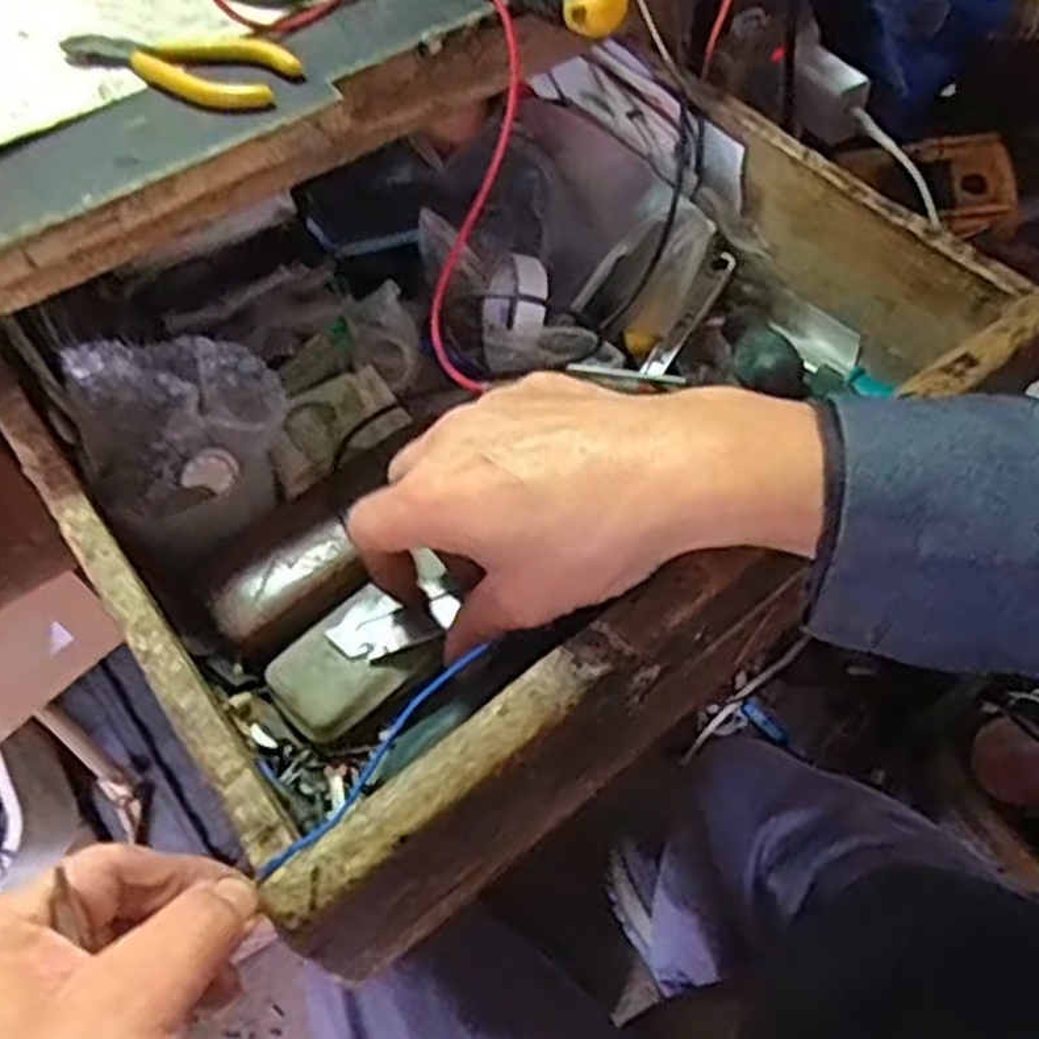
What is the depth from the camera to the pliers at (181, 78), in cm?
41.0
